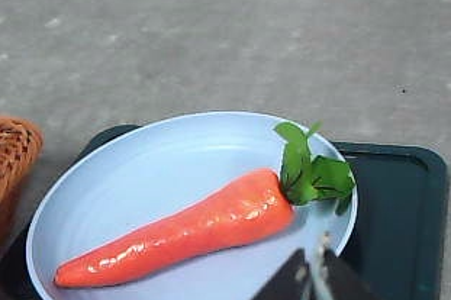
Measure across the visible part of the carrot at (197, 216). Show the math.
True span ≈ 16.7 cm
Endpoints: (57, 284), (320, 158)
Apparent span = √((320 − 57)² + (284 − 158)²) = 292 px
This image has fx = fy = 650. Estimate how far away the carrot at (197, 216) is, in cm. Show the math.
Depth = focal length × true span / apparent span = 650 × 16.7 / 292 = 37.2 cm
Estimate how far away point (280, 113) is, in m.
0.521
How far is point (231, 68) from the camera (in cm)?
57.8
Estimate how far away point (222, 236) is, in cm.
38.2
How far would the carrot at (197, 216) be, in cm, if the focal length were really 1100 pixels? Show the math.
Depth = focal length × true span / apparent span = 1100 × 16.7 / 292 = 62.9 cm
